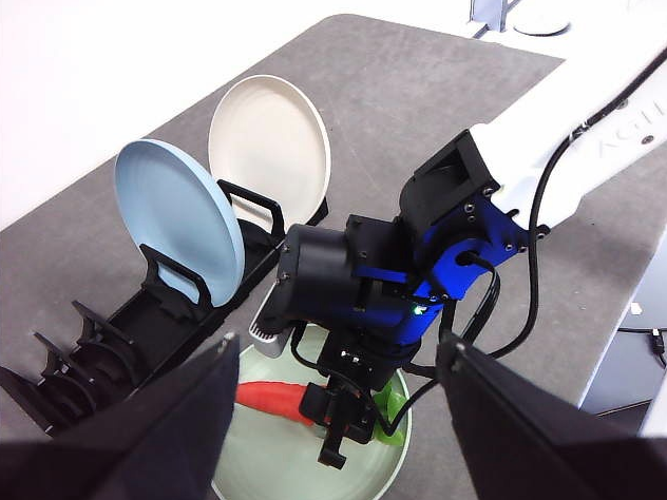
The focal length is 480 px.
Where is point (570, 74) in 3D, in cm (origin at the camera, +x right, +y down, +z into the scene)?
(12.5, -9.3, 25.2)

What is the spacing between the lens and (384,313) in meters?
0.31

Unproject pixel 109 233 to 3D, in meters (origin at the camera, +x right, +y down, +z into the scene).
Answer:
(-0.330, -0.024, 0.714)

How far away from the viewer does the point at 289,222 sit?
0.62m

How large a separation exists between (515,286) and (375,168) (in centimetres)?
28.3

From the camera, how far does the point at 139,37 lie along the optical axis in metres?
0.80

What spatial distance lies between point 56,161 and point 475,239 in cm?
74.4

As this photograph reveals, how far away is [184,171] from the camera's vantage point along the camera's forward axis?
0.51 metres

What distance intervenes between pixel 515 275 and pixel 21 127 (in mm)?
723

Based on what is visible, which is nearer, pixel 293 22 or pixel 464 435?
pixel 464 435

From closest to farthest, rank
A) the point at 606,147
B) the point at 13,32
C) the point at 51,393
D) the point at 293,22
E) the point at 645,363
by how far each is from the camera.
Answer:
the point at 606,147 < the point at 51,393 < the point at 13,32 < the point at 293,22 < the point at 645,363

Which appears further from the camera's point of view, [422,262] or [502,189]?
[422,262]

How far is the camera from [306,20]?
1067mm

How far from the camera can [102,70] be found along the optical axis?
0.77 metres

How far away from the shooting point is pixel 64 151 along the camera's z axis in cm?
78.6

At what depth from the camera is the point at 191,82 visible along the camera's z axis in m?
0.91

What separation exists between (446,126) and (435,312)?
0.52 m

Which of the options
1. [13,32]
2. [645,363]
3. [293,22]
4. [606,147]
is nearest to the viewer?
[606,147]

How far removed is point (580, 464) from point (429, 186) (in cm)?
23.3

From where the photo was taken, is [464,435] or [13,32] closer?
[464,435]

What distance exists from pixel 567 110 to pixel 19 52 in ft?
2.38

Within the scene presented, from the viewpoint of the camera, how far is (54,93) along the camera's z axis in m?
0.73

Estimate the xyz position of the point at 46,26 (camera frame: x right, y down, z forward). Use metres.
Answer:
(-0.404, -0.315, 0.683)
